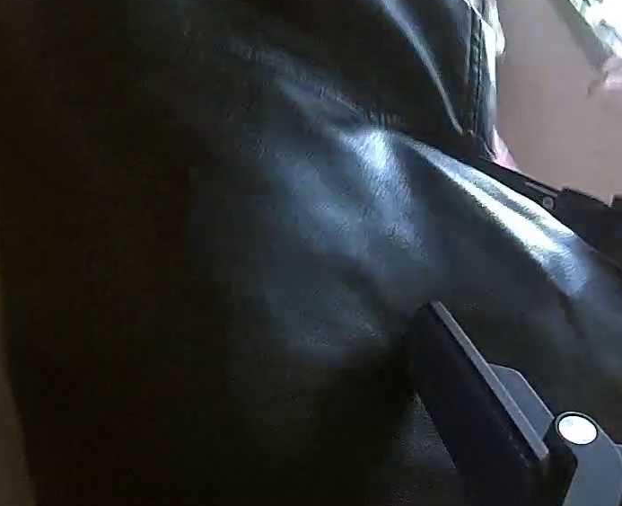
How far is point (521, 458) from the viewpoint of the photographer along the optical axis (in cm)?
7.8

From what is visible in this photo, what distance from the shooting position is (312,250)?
11.7cm

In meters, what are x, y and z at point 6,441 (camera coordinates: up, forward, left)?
(-0.058, 0.137, 0.084)

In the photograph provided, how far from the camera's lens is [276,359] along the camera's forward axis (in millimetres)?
103

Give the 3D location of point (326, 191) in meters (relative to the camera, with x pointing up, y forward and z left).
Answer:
(0.014, 0.127, -0.004)

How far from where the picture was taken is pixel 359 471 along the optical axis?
10.3 cm

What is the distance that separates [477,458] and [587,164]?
67.83 inches

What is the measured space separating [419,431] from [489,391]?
1.06 inches

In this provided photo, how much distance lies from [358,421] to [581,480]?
0.05 meters

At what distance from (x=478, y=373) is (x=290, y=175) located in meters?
0.06

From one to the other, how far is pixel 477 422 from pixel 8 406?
12.8 centimetres

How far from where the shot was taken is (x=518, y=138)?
1.70 meters

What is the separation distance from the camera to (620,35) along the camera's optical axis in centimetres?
156.8

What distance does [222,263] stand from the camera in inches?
4.15

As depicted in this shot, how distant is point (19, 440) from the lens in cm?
14.0

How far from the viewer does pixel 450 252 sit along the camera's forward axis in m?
0.14

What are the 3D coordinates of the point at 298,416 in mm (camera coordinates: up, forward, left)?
(-31, 101, 1)
